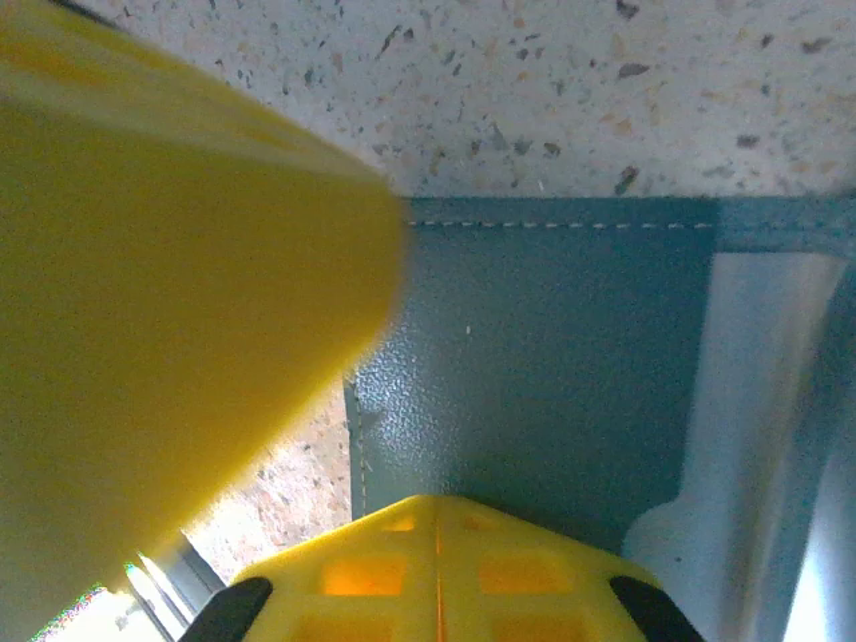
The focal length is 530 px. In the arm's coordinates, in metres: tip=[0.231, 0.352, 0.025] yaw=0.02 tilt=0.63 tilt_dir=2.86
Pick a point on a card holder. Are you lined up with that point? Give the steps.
Card holder: pixel (562, 361)
Spot straight below the gripper: (468, 492)
Error right in the image ≈ 0.018 m
Error up in the image ≈ 0.031 m
Image right, in the arm's axes = (cos(yaw), sin(yaw)) = (cos(0.02), sin(0.02)) = (1.000, 0.020)
Image up, in the arm's axes = (-sin(yaw), cos(yaw)) = (-0.020, 1.000)
Move = error right · image right + error up · image up = 0.018 · (1.000, 0.020) + 0.031 · (-0.020, 1.000) = (0.017, 0.031) m
Goal = tip + move = (0.231, 0.352) + (0.017, 0.031) = (0.248, 0.383) m
Distance to move = √(0.017² + 0.031²) = 0.035 m
Lined up (within 0.02 m)? 0.035 ≥ 0.02, so no
